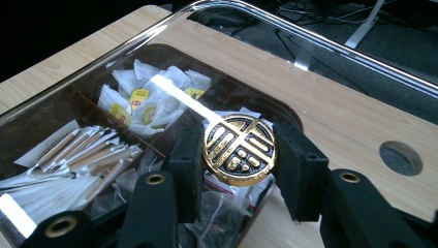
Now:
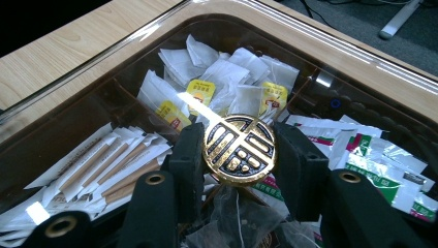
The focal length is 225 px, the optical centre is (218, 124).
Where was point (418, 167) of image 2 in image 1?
hidden
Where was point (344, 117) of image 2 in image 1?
[242, 108]
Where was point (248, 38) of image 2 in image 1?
[181, 59]
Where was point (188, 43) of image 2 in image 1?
[135, 65]
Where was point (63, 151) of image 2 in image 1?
[42, 141]
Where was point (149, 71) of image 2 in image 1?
[104, 85]
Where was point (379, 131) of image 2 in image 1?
[259, 114]
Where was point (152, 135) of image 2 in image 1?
[106, 128]
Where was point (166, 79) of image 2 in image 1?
[120, 90]
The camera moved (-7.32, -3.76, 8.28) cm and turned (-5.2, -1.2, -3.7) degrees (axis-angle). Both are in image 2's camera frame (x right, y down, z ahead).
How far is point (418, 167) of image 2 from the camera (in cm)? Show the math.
In image 1: hidden, so can't triangulate
Estimated depth ≈ 17.2 cm
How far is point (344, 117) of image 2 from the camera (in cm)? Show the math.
In image 1: (242, 108)
Lens distortion: small
Without the rotation = (242, 108) rotated by (5.2, 1.2, 3.7) degrees = (249, 89)
Disparity in x = 249 - 344 = -95 px
Pixels from centre = 249 - 218 = 31 px
Depth = (focal length × move right - pixels from centre × move ahead) / disparity = (225 × (-7.32) - 31 × 8.28) / (-95) = (-1647 - 256.68) / (-95) = -1903.68 / (-95) = 20.0 cm
